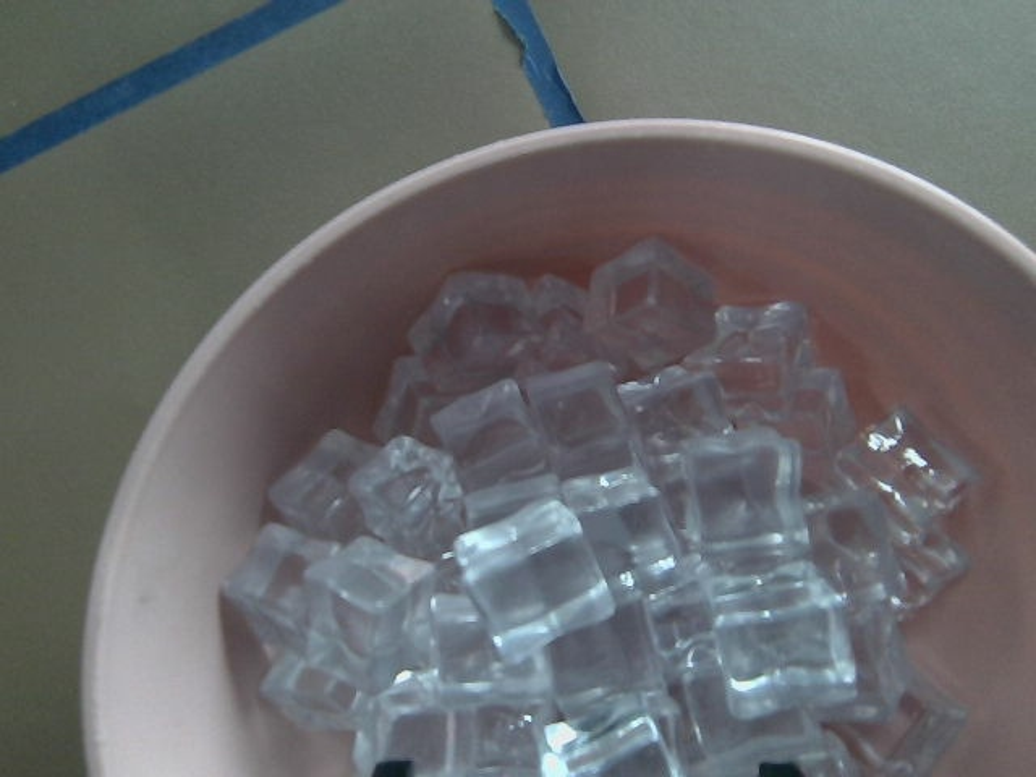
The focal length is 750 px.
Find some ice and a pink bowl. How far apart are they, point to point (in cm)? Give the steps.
Ice: pixel (534, 578), depth ≈ 14.4 cm
Pink bowl: pixel (918, 292), depth ≈ 15.2 cm
Offset in the image plane ≈ 9.6 cm
Depth offset = 15.2 - 14.4 = 0.8 cm
Distance = sqrt(offset in the image plane^2 + depth offset^2) = sqrt(9.6^2 + 0.8^2) = 9.6 cm
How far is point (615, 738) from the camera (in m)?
0.15
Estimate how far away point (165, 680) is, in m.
0.15
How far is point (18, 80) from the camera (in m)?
0.23
